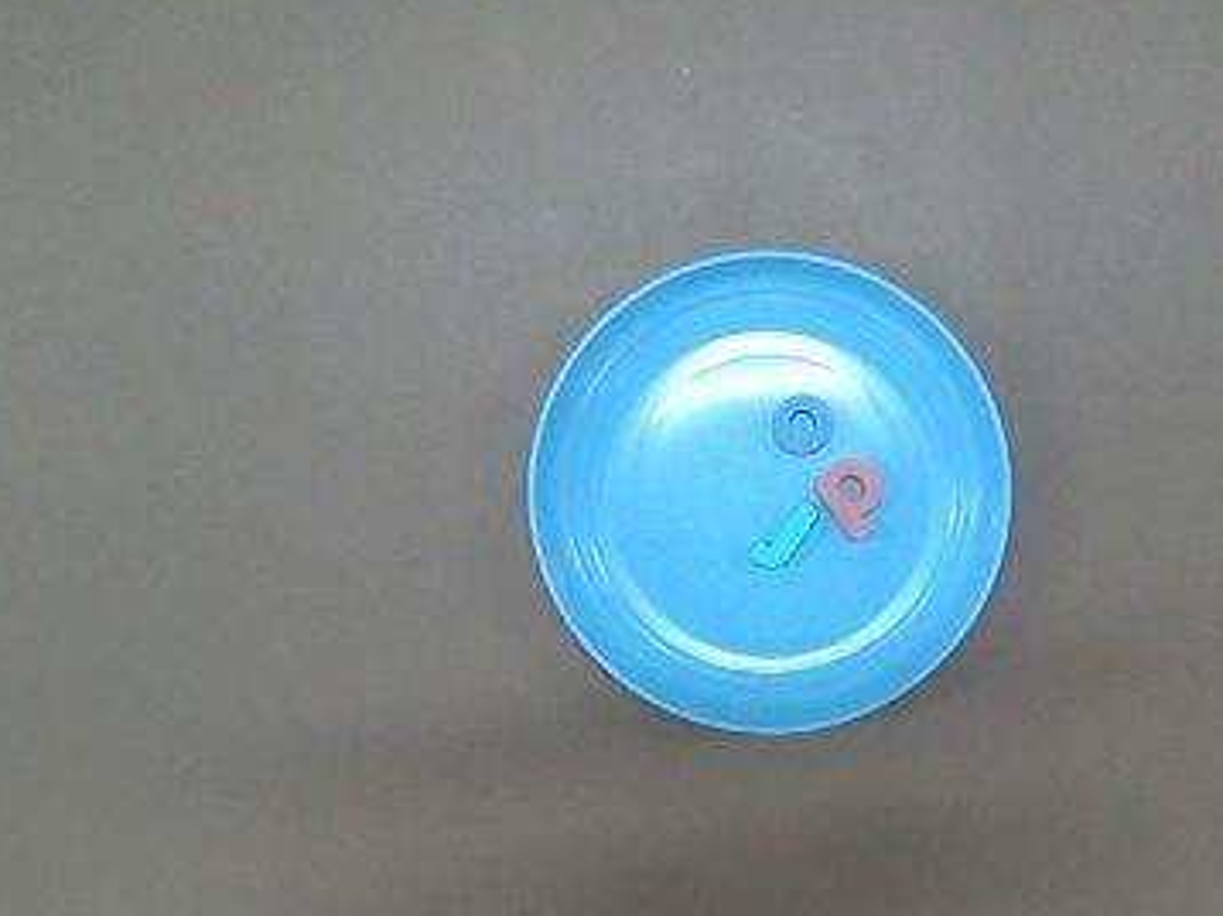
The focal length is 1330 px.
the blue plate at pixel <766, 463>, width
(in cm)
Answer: About 19.7 cm.
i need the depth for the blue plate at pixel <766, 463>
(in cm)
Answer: About 55.7 cm.
